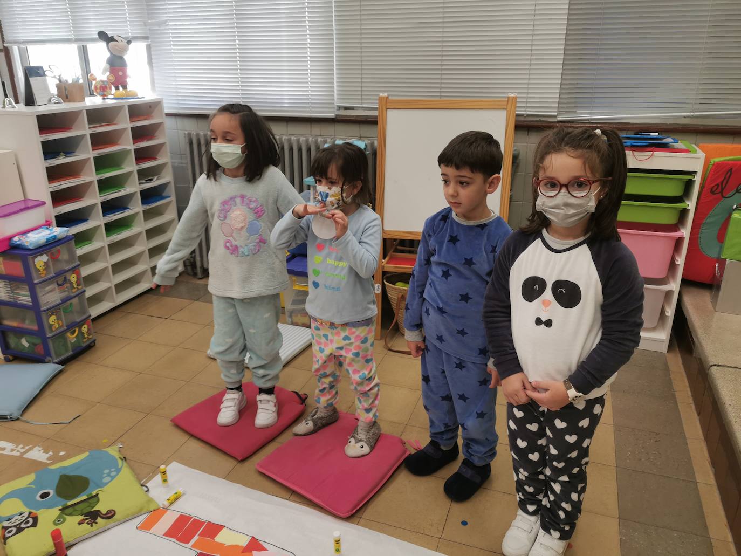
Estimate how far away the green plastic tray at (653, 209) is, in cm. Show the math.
Edge pixels: (620, 206), (686, 207)
Actual span ≈ 32.5 cm
Span in pixels = √((686 - 620)² + (207 - 206)²) = 66 px
Focal length ≈ 560 px
Depth = focal length · actual span / span in pixels = 560 · 32.5 / 66 = 275.8 cm
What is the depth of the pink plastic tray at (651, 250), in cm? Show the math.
Edge pixels: (619, 236), (683, 236)
Actual span ≈ 31.8 cm
Span in pixels = 683 - 619 = 64 px
Depth = focal length · actual span / span in pixels = 560 · 31.8 / 64 = 278.2 cm
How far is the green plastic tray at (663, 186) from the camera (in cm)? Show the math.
Edge pixels: (626, 183), (686, 185)
Actual span ≈ 29.1 cm
Span in pixels = √((686 - 626)² + (185 - 183)²) = 60 px
Depth = focal length · actual span / span in pixels = 560 · 29.1 / 60 = 271.6 cm
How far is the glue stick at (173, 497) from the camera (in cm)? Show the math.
Edge pixels: (162, 507), (182, 490)
Actual span ≈ 8.7 cm
Span in pixels = √((182 - 162)² + (507 - 490)²) = 26 px
Depth = focal length · actual span / span in pixels = 560 · 8.7 / 26 = 187.4 cm
